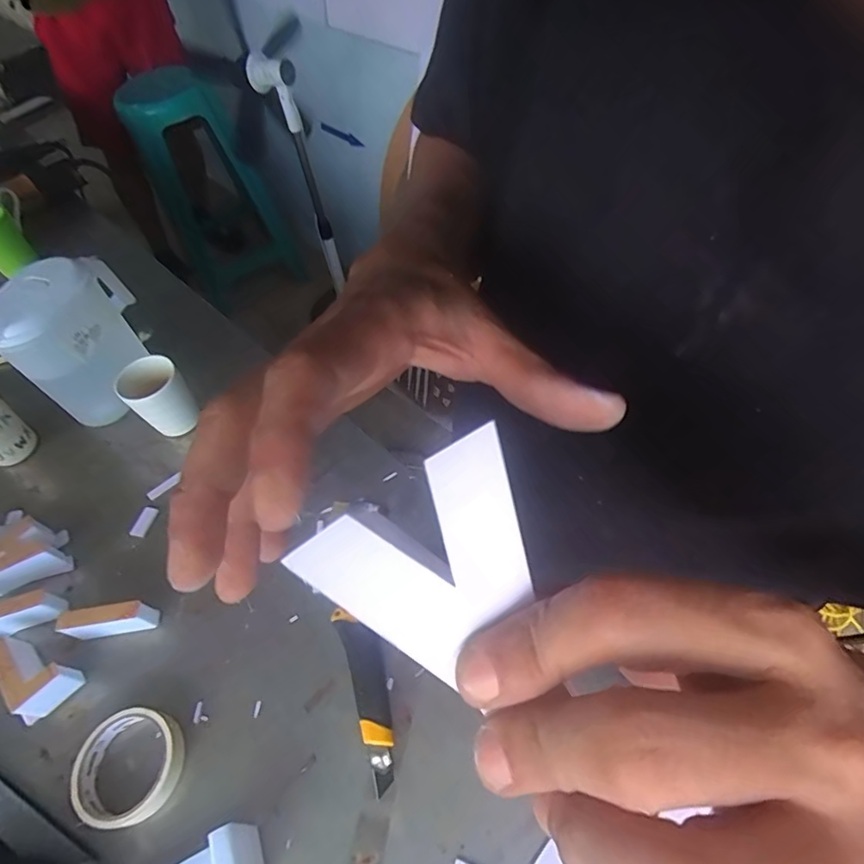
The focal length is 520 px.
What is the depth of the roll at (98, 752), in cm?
47.2
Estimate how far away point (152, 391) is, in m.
0.638
